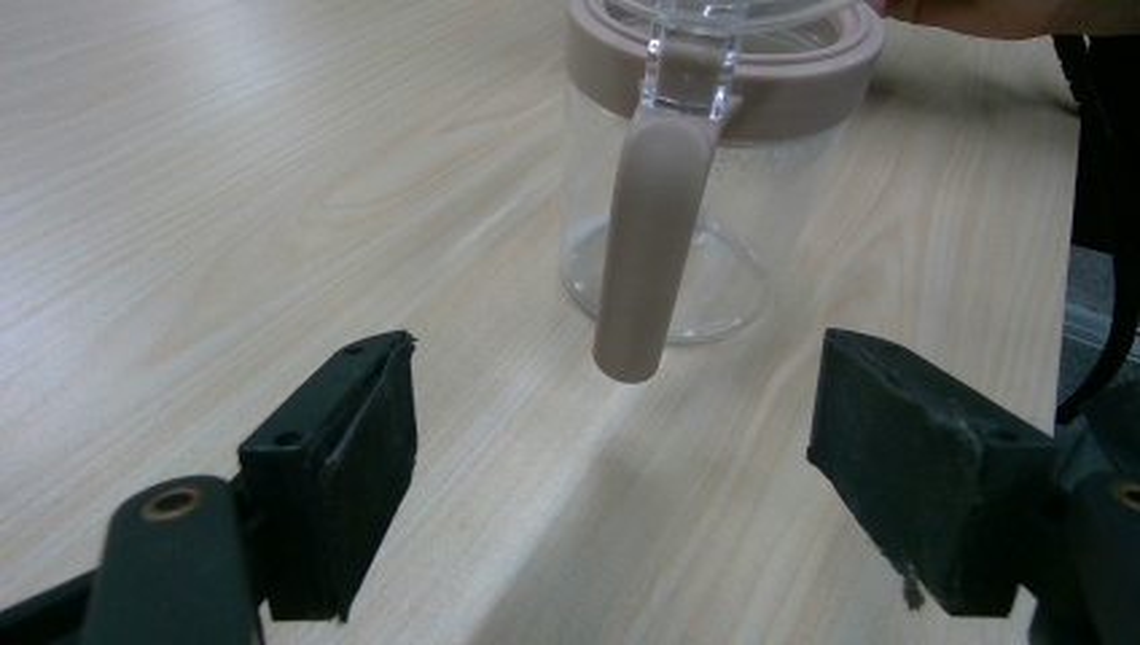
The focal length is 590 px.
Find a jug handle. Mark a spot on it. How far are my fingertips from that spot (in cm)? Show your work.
Where the fingertips would meet: at (620, 361), depth ≈ 11.4 cm
Jug handle: at (670, 141), depth ≈ 11.5 cm
Ahead = object depth - fingertip depth = 11.5 - 11.4 = 0.1 cm
Right of the fingertips ≈ 1.0 cm
Down from the fingertips ≈ -4.3 cm
Distance = sqrt(ahead^2 + right^2 + down^2) = sqrt(0.1^2 + 1.0^2 + (-4.3)^2) = 4.4 cm
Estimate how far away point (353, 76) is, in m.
0.313
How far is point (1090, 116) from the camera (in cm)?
31.5
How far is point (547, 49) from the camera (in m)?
0.345
